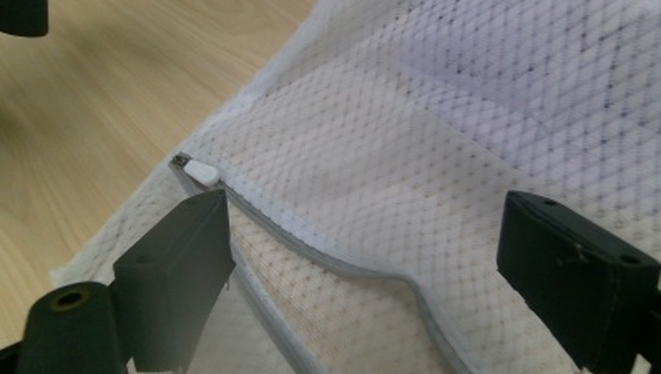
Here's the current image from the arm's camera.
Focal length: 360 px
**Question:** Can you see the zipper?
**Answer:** yes

